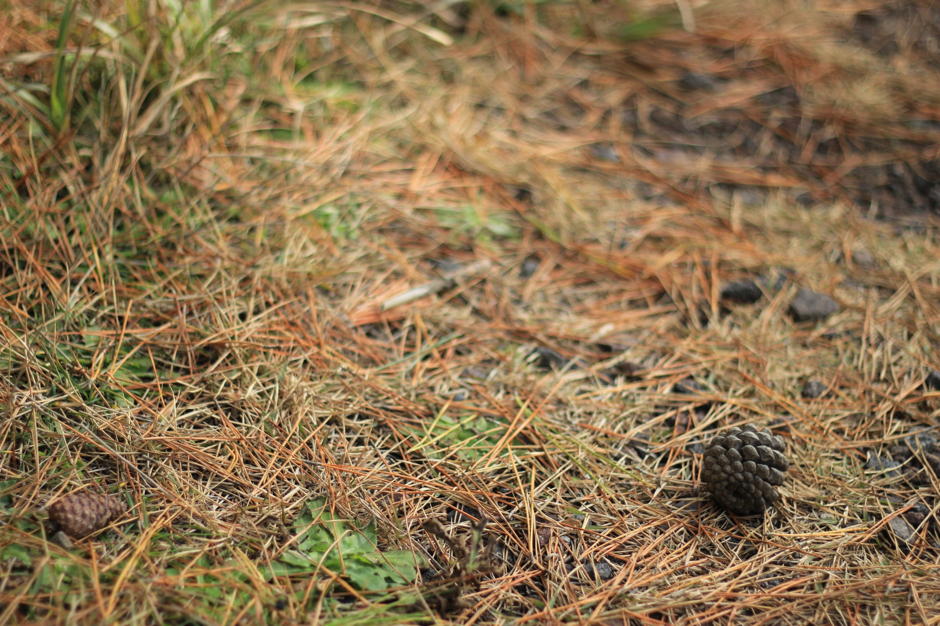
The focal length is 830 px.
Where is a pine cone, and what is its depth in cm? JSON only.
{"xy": [744, 468], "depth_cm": 47.0}
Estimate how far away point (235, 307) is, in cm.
55.1
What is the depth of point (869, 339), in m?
0.611
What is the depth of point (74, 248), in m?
0.549
